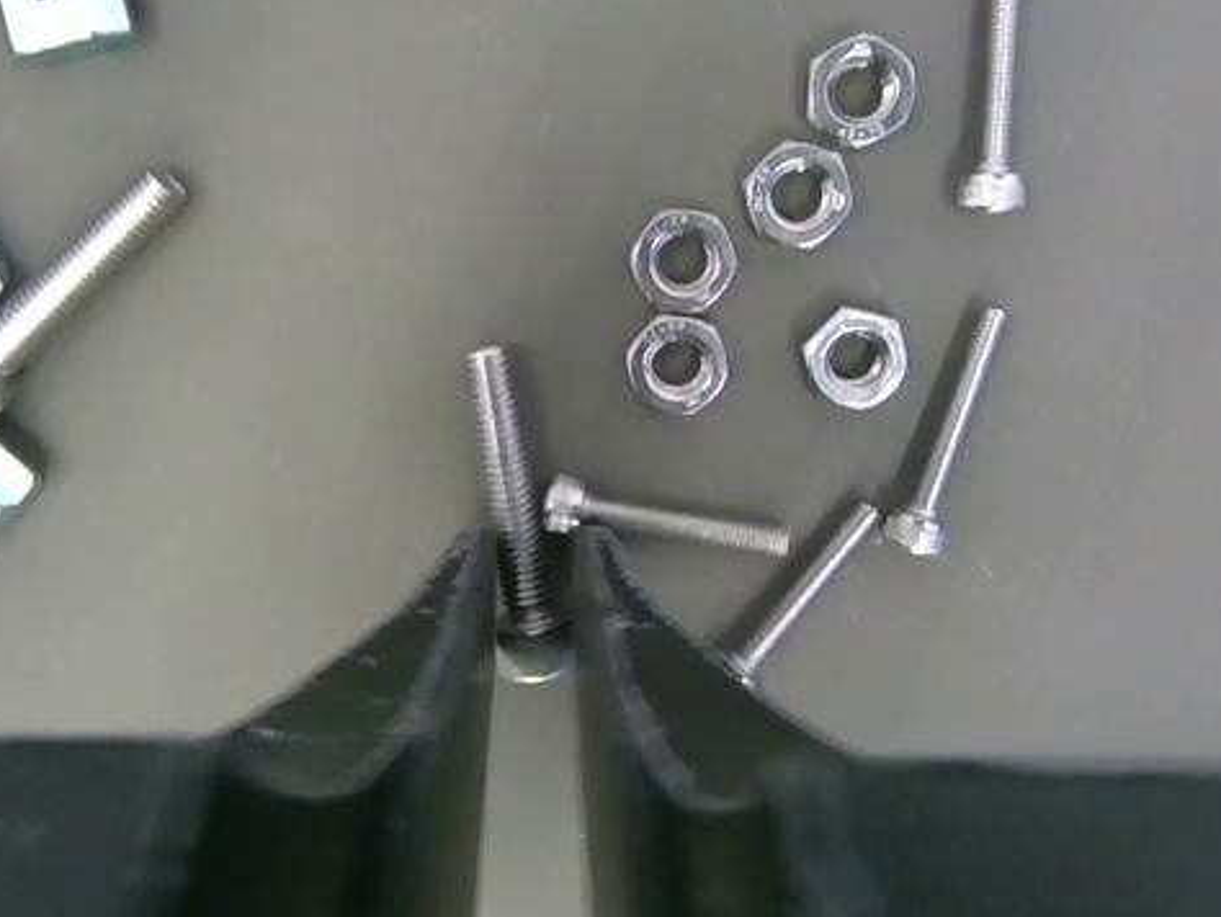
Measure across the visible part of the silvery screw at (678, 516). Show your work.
Real size: about 3.6 cm
Edges: (544, 502), (788, 528)
Apparent size = sqrt((788 - 544)^2 + (528 - 502)^2) = 245 px
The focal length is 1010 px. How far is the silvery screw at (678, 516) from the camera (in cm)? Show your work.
Distance = focal length * real size / apparent size = 1010 * 3.6 / 245 = 14.8 cm
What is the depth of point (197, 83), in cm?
14.3
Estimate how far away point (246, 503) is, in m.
0.155
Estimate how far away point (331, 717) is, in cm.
8.0
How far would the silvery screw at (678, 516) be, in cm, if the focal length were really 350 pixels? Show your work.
Distance = focal length * real size / apparent size = 350 * 3.6 / 245 = 5.1 cm
